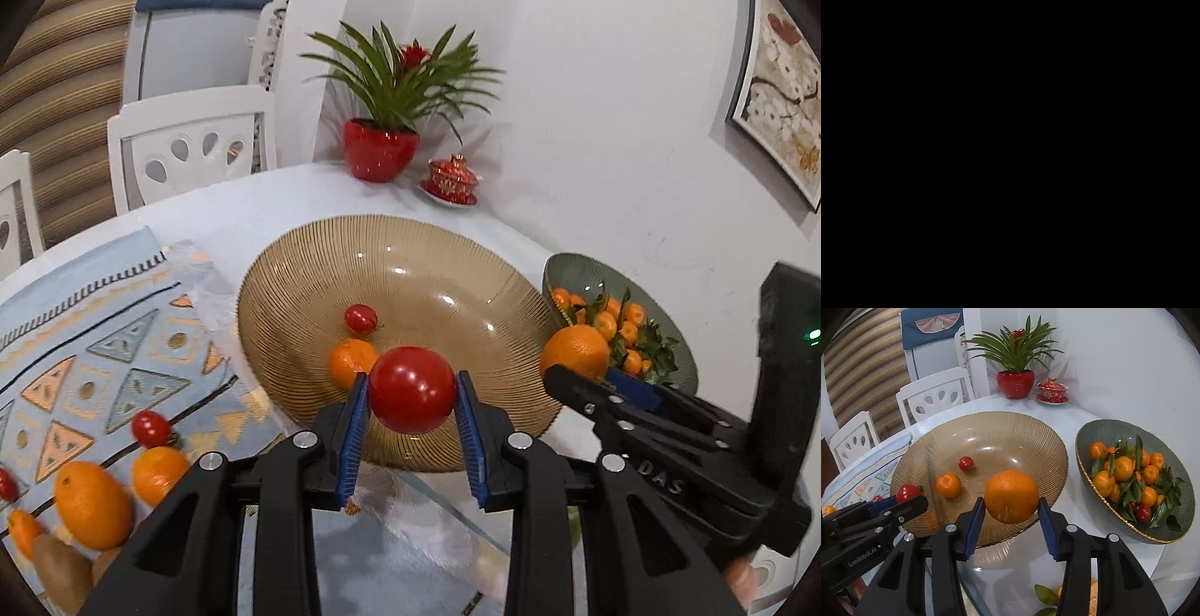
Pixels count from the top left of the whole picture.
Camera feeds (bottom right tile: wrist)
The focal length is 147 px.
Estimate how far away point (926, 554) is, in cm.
6.0
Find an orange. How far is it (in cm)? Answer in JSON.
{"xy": [1011, 496], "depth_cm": 10.0}
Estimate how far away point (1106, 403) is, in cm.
36.5
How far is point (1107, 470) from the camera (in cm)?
18.6
